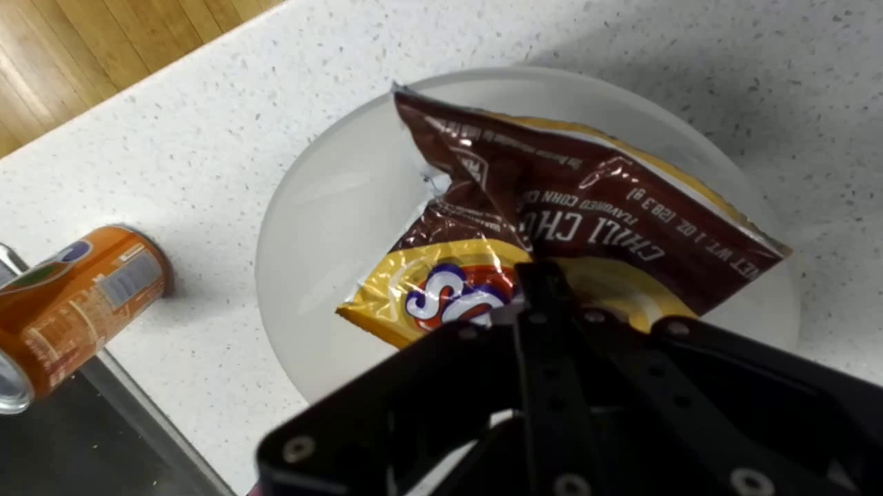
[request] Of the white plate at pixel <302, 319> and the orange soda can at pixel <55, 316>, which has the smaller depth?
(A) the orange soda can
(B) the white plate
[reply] B
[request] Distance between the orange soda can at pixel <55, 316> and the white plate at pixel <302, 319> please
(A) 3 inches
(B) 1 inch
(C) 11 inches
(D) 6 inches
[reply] D
